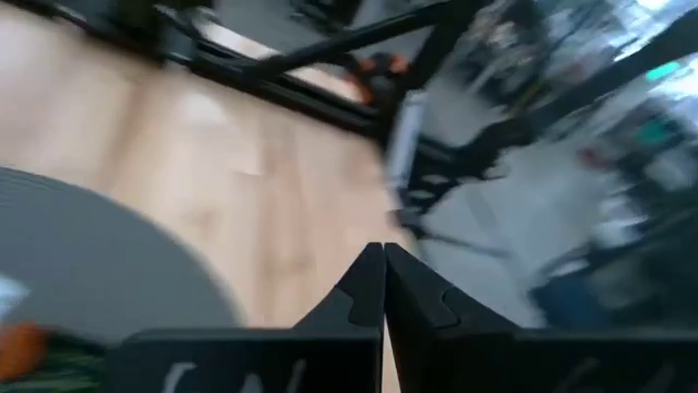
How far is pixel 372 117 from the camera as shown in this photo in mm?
591

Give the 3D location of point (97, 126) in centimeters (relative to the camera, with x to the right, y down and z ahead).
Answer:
(-23.2, -6.7, 31.8)

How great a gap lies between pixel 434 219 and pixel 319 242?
77.58 inches

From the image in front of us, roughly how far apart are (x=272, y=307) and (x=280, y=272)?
0.118 ft

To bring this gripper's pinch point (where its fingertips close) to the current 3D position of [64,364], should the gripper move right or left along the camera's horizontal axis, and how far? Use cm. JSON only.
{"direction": "left", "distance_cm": 12.4}

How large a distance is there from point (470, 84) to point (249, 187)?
5125 mm

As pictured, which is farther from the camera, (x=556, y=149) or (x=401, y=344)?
(x=556, y=149)

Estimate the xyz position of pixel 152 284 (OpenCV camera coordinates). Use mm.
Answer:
(-141, 60, 248)

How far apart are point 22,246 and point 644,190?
4.787 metres

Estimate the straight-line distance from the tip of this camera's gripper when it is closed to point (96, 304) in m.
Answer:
0.211

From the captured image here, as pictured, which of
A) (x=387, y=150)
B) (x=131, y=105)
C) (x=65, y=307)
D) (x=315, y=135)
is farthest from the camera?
(x=387, y=150)

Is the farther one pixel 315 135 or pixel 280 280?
pixel 315 135

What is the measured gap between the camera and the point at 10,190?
0.788 ft

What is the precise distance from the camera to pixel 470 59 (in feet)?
16.127

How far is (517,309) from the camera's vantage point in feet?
6.683

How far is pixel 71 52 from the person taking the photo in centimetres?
36.4

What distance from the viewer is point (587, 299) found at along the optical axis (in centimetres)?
138.2

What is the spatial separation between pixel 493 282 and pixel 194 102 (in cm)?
207.3

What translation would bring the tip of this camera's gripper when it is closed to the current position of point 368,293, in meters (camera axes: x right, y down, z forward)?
(-0.007, 0.000, -0.037)

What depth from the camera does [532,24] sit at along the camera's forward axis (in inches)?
175.00

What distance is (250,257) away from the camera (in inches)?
12.19

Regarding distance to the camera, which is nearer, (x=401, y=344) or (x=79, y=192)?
(x=401, y=344)

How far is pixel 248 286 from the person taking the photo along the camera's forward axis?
0.289m

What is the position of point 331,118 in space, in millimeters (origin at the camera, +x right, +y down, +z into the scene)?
(-33, -127, 554)

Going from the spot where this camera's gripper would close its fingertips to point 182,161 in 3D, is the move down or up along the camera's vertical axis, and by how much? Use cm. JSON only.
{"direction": "up", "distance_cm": 5.7}

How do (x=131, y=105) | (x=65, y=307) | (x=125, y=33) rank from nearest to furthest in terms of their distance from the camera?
1. (x=65, y=307)
2. (x=131, y=105)
3. (x=125, y=33)

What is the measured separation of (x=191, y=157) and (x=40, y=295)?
17.6 cm
